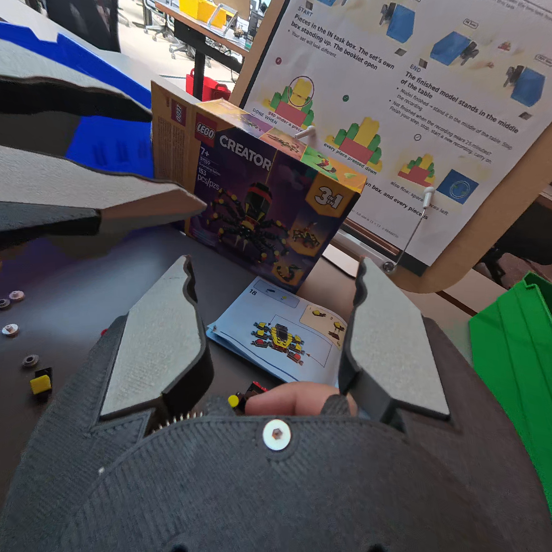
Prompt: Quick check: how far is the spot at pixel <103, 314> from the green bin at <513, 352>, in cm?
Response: About 41.7 centimetres apart.

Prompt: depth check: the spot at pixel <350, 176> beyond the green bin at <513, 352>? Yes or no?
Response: No.

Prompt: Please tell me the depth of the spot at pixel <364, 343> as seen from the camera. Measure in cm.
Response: Depth: 7.6 centimetres.

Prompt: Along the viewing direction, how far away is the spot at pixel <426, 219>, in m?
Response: Its depth is about 0.255 metres.

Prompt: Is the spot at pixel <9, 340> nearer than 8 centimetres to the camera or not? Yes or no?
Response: No.

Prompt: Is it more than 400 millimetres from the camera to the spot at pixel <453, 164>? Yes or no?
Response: No.

